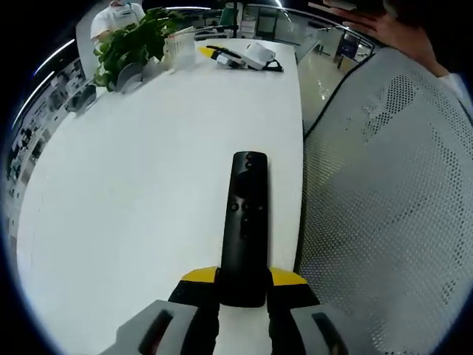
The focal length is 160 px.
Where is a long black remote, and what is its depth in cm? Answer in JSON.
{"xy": [242, 276], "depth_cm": 9.8}
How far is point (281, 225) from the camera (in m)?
0.142
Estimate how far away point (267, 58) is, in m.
0.294
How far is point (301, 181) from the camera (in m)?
0.168
